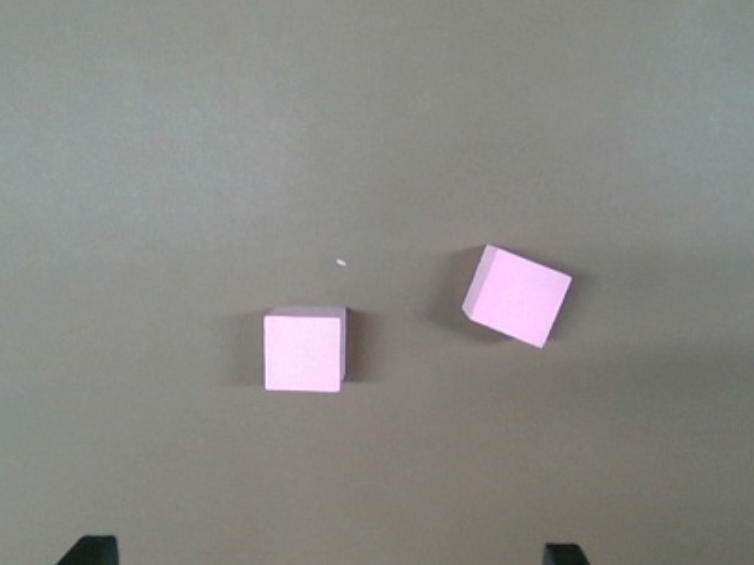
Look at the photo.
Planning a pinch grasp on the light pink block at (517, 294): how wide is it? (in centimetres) 6.9 cm
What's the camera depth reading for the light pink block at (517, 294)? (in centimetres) 55.6 cm
